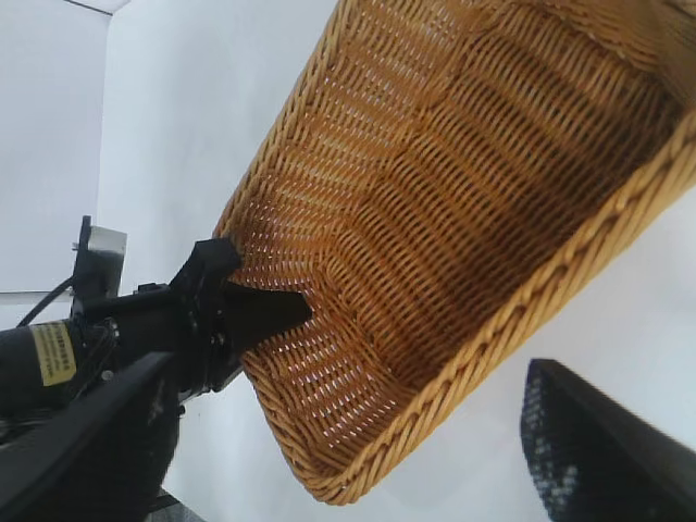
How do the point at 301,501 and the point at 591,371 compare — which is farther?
the point at 301,501

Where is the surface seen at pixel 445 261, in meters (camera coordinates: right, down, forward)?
(0.056, 0.008, 0.335)

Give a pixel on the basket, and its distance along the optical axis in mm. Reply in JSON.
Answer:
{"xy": [457, 196], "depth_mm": 333}

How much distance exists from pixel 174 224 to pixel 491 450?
0.395 metres

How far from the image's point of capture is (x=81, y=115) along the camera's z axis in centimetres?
77.1

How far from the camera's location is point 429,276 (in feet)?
1.123

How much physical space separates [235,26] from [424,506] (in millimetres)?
429

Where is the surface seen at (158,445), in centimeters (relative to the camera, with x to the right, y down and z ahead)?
(-3.8, 3.9, 11.0)

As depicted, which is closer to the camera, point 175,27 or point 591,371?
point 591,371

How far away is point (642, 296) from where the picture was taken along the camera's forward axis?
26.2cm

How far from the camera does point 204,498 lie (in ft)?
1.656

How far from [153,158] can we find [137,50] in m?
0.142

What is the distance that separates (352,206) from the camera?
382 millimetres

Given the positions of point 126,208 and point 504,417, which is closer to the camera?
point 504,417

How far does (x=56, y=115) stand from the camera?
0.749m

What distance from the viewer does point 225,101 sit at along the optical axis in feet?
1.708

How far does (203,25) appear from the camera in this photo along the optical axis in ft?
1.836

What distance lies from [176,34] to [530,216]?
457 mm
